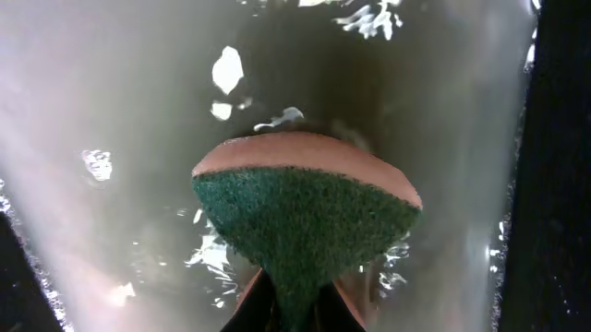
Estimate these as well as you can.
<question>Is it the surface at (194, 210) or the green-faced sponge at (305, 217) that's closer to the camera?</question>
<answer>The green-faced sponge at (305, 217)</answer>
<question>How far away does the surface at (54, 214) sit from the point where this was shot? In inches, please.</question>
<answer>4.2 inches</answer>
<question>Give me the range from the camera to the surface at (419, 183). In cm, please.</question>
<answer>9.7 centimetres</answer>
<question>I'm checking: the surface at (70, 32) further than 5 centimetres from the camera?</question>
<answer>Yep</answer>
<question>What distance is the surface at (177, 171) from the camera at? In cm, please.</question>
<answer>10.0 centimetres</answer>
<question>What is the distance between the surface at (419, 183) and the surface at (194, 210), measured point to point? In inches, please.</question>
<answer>3.0 inches</answer>
